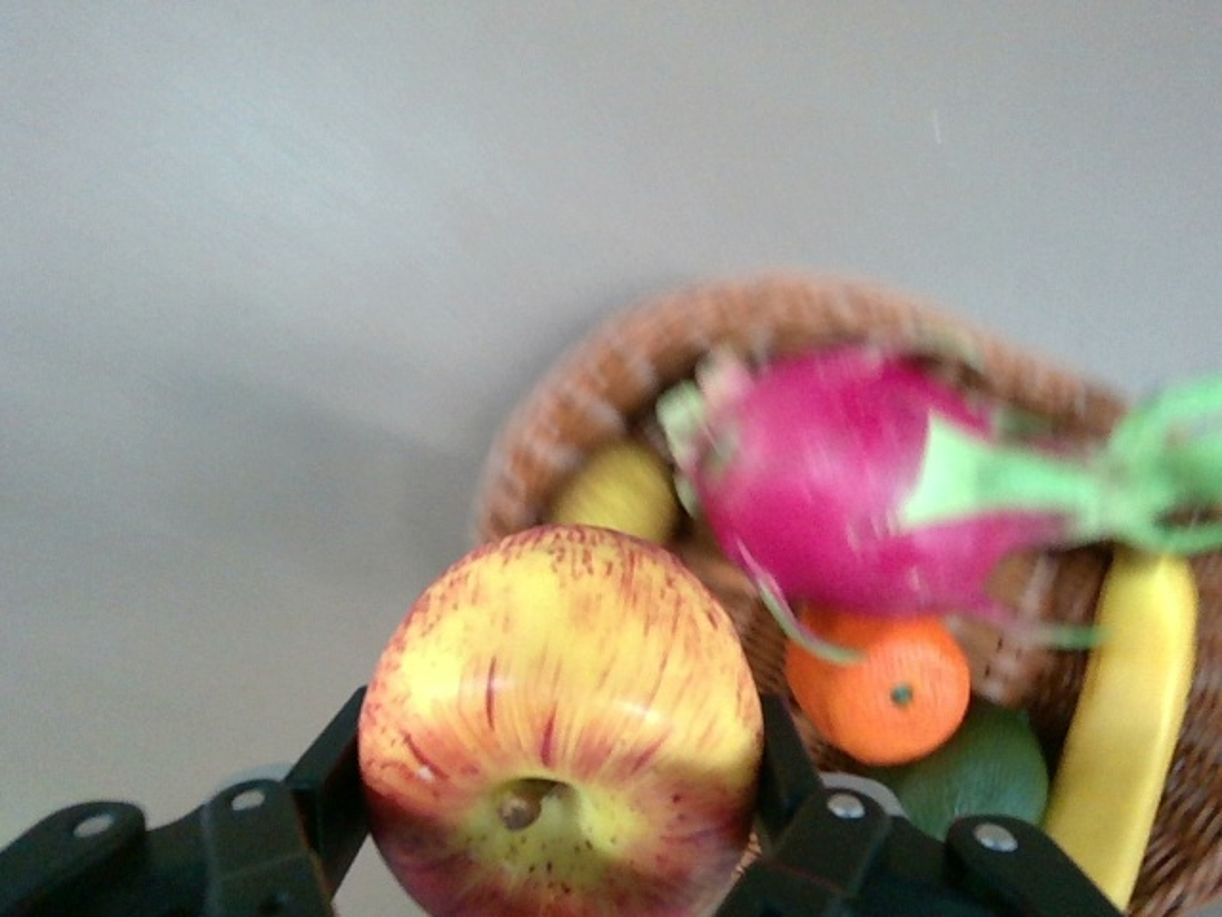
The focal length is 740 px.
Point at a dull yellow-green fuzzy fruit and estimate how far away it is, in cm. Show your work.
Position in the image: (621, 491)
Edge pixels: (574, 477), (675, 498)
Span in the image = √((675 - 574)² + (498 - 477)²) = 103 px
Physical span ≈ 4.1 cm
Distance = focal length × physical span / span in the image = 740 × 4.1 / 103 = 29.5 cm
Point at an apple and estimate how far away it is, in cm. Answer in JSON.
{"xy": [562, 726], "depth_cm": 10.9}
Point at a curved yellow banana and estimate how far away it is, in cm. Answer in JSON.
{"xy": [1127, 725], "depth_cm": 29.6}
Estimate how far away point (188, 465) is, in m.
0.37
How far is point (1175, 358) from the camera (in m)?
0.33
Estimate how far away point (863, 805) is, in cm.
10.9
